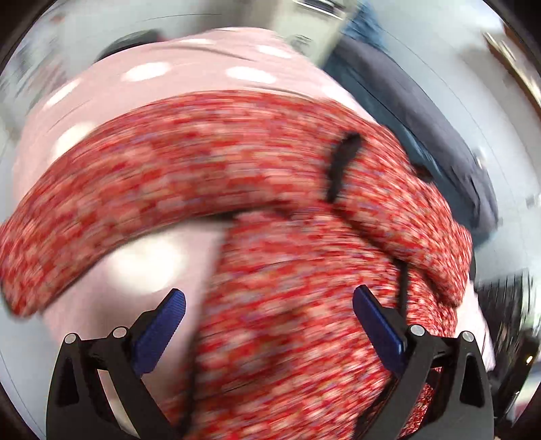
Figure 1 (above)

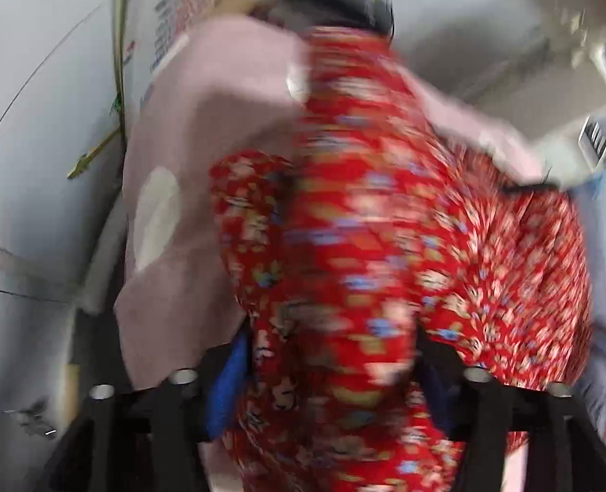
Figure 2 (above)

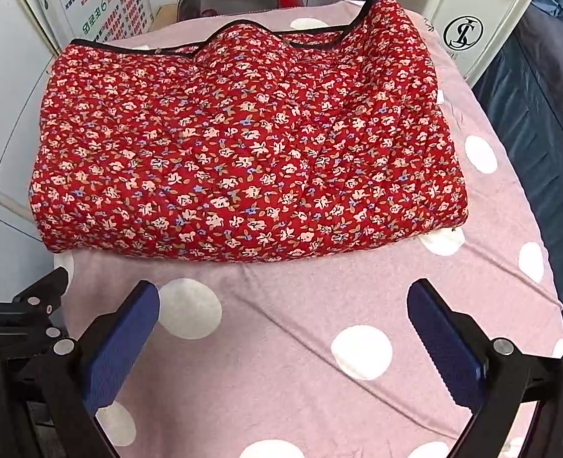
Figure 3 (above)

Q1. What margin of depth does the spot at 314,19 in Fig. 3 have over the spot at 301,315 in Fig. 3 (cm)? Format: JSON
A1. {"result_cm": 14.5}

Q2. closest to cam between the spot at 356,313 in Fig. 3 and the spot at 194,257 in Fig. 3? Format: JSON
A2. {"result": "spot at 194,257 in Fig. 3"}

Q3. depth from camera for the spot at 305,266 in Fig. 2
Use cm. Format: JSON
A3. {"result_cm": 10.2}

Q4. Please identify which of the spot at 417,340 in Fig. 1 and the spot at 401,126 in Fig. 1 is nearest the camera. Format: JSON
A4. {"result": "spot at 417,340 in Fig. 1"}

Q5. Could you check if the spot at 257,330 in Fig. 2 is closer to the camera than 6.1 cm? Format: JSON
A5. {"result": false}

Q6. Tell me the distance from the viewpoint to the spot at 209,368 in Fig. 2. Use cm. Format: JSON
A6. {"result_cm": 8.2}

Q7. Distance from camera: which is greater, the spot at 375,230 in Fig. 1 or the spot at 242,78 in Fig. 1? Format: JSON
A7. {"result": "spot at 242,78 in Fig. 1"}

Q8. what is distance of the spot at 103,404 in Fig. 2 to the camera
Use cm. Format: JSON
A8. {"result_cm": 5.9}

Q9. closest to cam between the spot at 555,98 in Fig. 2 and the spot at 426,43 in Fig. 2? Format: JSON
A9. {"result": "spot at 555,98 in Fig. 2"}

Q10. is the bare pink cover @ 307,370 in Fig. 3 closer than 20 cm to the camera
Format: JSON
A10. {"result": false}

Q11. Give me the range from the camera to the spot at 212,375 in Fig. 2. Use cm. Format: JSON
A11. {"result_cm": 7.9}

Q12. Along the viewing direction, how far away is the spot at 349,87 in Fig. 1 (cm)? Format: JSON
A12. {"result_cm": 95.7}

